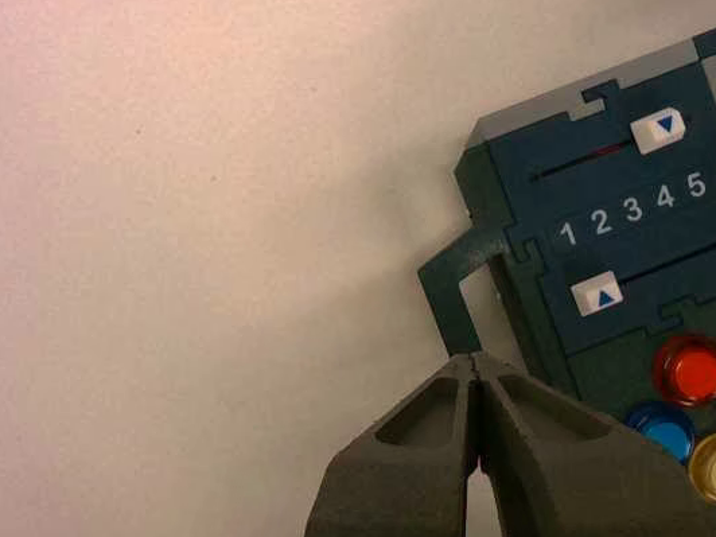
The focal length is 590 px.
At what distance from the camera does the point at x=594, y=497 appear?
0.070 m.
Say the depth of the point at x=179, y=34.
0.345 m.
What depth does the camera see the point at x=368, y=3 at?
0.332 m.
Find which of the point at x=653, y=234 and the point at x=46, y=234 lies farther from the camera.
The point at x=46, y=234.
